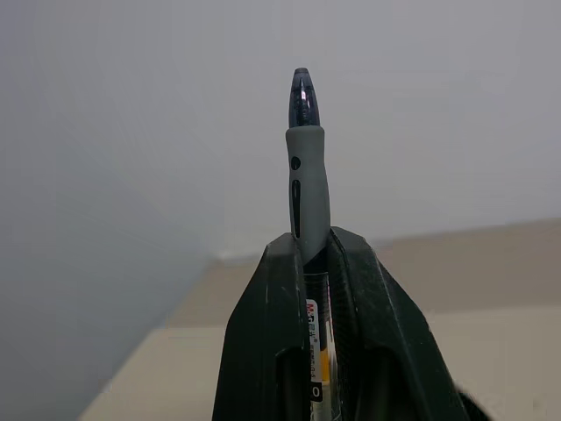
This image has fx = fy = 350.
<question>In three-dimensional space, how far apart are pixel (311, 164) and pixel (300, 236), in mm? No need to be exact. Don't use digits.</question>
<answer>nineteen millimetres</answer>
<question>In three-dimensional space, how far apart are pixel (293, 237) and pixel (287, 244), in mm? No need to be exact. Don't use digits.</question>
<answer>six millimetres</answer>
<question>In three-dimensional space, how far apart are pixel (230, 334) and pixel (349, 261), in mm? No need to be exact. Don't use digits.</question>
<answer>twenty-nine millimetres</answer>
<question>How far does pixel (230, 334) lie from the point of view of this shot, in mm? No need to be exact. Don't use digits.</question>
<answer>sixty-three millimetres</answer>
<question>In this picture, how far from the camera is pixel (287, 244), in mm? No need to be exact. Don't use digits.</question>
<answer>eighty-eight millimetres</answer>
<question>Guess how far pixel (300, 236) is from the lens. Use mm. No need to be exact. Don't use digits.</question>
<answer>ninety-three millimetres</answer>
